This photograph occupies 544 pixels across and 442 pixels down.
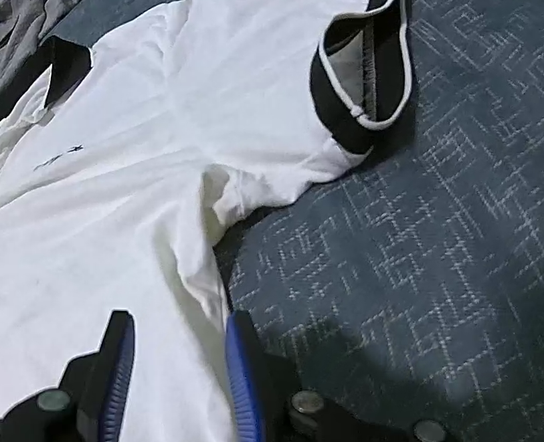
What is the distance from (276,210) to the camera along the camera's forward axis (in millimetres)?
187

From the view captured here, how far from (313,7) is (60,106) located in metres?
0.22

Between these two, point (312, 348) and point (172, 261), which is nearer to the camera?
point (312, 348)

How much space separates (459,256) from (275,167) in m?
0.09

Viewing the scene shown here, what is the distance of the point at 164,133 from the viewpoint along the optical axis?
23.0 cm

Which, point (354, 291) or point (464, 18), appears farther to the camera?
point (464, 18)

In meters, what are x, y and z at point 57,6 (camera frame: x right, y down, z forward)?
(-0.277, -0.298, 0.448)

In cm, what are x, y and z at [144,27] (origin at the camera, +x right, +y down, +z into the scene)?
(-9.7, -15.9, 29.7)

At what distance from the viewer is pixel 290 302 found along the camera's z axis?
0.16m

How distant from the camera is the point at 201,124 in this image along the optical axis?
219 millimetres

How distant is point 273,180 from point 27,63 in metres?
0.34

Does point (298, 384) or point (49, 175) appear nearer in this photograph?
point (298, 384)

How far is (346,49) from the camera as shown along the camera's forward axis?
0.662 ft

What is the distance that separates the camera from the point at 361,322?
0.14m

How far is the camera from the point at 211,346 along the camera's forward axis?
154 millimetres

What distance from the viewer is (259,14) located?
239 millimetres

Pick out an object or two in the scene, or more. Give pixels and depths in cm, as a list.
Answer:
- blue bed cover [515,296]: 12.0 cm

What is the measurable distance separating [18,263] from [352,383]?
0.23 meters
